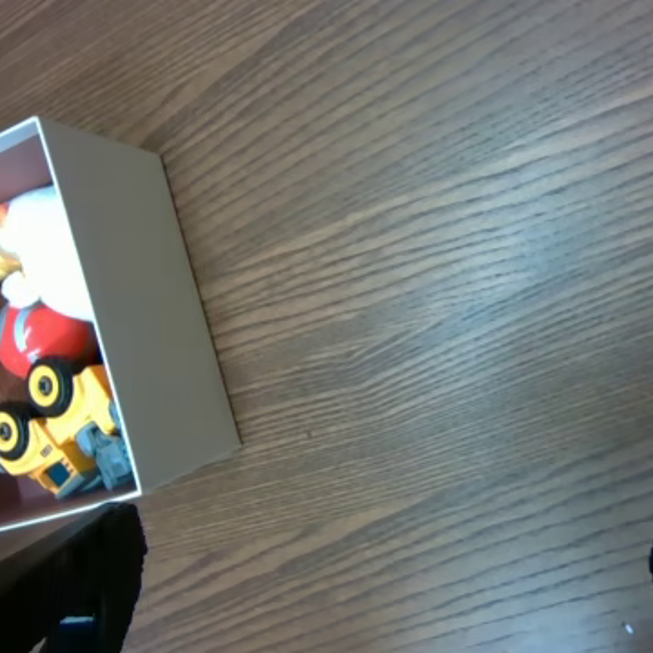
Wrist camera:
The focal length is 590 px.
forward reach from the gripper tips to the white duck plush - 0.255 m
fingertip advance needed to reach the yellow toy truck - 0.205 m
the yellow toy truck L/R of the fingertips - Left
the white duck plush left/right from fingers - 0.219 m to the left
